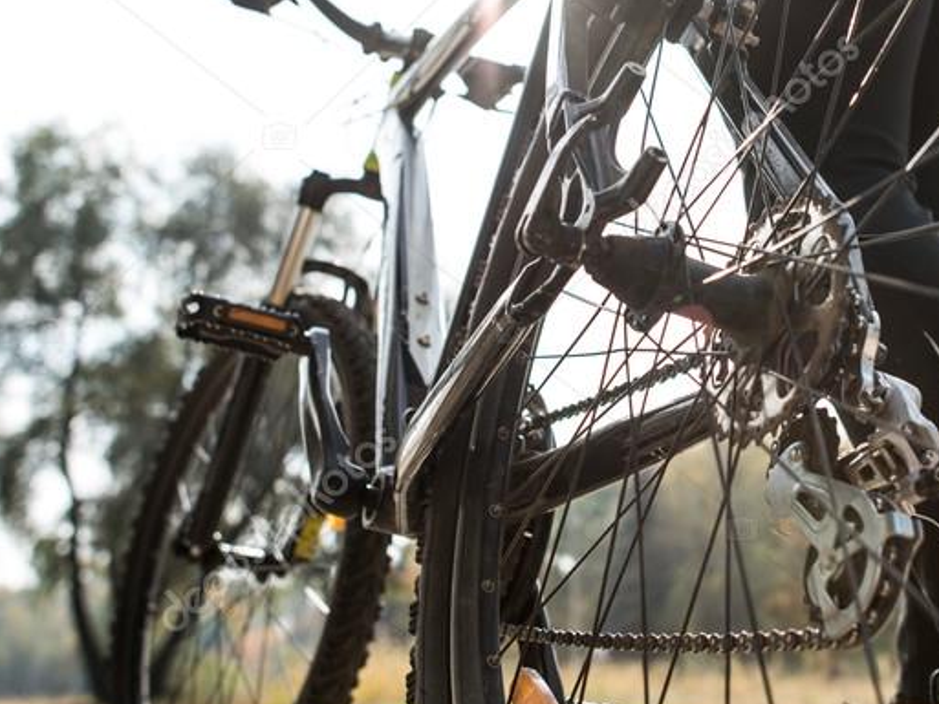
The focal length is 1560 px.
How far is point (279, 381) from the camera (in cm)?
198.9
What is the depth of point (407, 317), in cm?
147.9
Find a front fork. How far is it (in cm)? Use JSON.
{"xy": [259, 364], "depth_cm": 189.8}
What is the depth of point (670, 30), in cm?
121.9
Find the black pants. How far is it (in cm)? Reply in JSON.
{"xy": [901, 128], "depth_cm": 109.5}
